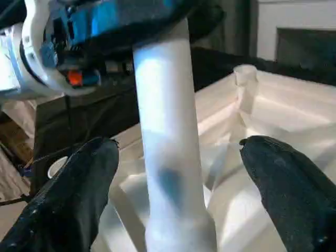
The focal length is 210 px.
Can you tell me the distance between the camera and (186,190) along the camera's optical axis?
4.61 inches

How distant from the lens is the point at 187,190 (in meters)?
0.117

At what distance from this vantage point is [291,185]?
0.220 feet

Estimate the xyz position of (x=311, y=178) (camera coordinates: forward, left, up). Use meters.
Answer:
(0.063, -0.044, -0.016)

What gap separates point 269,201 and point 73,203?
0.069 metres

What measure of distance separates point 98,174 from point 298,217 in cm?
6.9

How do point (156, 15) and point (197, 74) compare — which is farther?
point (197, 74)

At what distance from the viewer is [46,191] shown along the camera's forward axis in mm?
62

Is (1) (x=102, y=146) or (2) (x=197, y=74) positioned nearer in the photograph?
(1) (x=102, y=146)

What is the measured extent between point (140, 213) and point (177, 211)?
16.4cm

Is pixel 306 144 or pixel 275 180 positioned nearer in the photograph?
pixel 275 180

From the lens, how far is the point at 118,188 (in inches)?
11.89

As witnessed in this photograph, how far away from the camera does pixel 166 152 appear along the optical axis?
0.116 metres

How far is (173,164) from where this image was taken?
0.116 m

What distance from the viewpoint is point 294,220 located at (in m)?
0.066

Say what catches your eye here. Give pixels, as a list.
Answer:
- leg [168,136]

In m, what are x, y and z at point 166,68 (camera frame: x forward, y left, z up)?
(0.120, 0.001, 0.035)

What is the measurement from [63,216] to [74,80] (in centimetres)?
12.2
